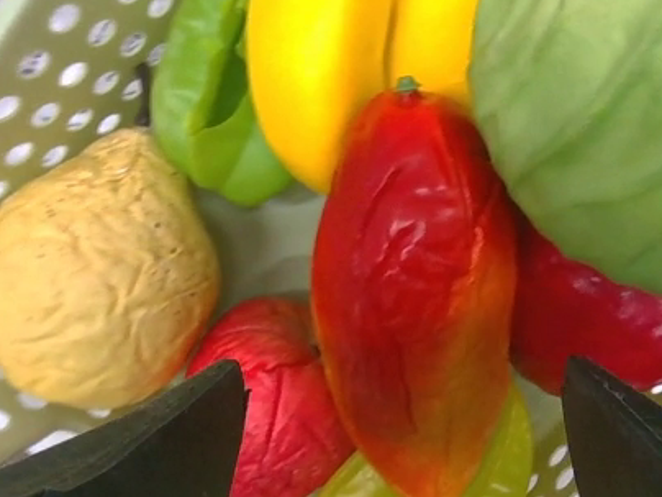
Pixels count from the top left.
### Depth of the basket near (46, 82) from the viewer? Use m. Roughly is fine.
Depth: 0.18 m.

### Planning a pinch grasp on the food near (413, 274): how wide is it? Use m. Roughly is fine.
I'd say 0.05 m.

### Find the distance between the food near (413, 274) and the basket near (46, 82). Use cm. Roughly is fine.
roughly 12 cm

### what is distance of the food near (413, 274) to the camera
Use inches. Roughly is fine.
Close to 6 in.

